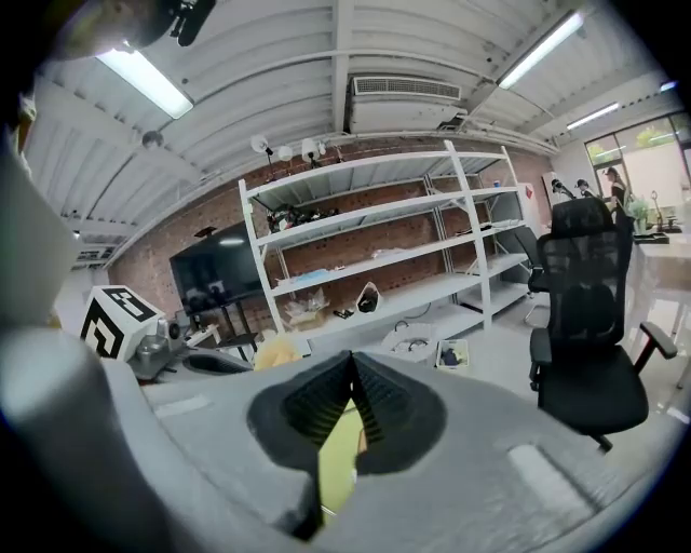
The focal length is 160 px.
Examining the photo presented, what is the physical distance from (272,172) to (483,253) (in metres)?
2.587

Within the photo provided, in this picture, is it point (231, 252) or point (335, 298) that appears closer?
point (231, 252)

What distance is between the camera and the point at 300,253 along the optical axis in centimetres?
188.7

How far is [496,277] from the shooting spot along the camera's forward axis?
2100 mm

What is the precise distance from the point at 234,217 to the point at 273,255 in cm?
74.0

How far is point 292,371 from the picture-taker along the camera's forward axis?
0.077m

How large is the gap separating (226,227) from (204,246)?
533mm

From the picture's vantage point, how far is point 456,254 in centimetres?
203.4

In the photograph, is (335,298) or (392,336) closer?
(392,336)

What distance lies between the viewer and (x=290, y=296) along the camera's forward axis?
73.49 inches

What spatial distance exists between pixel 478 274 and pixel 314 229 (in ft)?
5.714

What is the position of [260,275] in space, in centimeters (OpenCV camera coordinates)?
(-73.9, 4.1, 124.1)

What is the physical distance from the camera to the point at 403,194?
6.305 feet

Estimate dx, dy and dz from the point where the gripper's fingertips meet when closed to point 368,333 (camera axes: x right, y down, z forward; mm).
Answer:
(232, 718, 1828)

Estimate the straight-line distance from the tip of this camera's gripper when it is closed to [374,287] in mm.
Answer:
1352

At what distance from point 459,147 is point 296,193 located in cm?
259.1

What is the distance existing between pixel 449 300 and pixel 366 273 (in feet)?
4.091

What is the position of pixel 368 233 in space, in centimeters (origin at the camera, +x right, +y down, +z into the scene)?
(22.1, -45.3, 194.4)

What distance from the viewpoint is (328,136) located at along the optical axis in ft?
5.399

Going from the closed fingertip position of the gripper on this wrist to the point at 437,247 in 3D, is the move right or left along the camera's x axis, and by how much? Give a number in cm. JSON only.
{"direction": "right", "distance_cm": 78.1}

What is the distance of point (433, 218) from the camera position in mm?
1995

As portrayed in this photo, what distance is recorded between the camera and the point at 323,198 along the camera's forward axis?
70.89 inches

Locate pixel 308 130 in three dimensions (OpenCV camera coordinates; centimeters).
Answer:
(-55.6, -185.2, 170.9)

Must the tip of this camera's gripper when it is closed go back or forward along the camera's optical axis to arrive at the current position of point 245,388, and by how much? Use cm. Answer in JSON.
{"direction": "back", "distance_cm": 5.3}

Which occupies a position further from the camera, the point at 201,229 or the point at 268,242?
the point at 201,229
